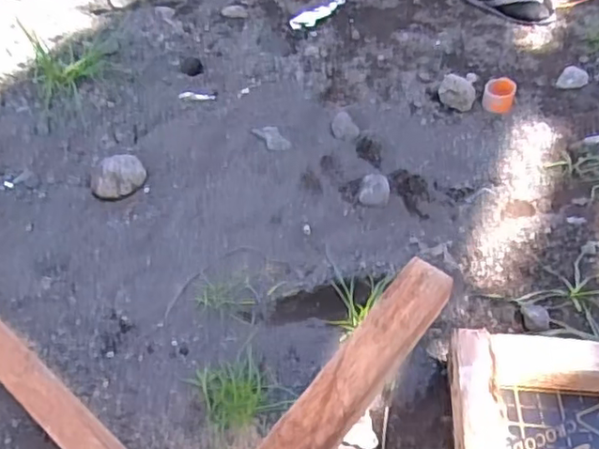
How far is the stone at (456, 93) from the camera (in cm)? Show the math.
Endpoints: (438, 86), (475, 100)
Real size ≈ 8.6 cm
Apparent size = √((475 − 438)² + (100 − 86)²) = 40 px
Focal length ≈ 610 px
Distance = focal length × real size ÷ apparent size = 610 × 8.6 ÷ 40 = 131.2 cm
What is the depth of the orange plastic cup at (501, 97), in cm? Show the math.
Endpoints: (499, 77), (499, 114)
Real size ≈ 7.8 cm
Apparent size = 114 − 77 = 37 px
Distance = focal length × real size ÷ apparent size = 610 × 7.8 ÷ 37 = 128.6 cm
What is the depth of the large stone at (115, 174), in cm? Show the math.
Endpoints: (90, 176), (147, 176)
Real size ≈ 9.9 cm
Apparent size = 147 − 90 = 57 px
Distance = focal length × real size ÷ apparent size = 610 × 9.9 ÷ 57 = 105.9 cm
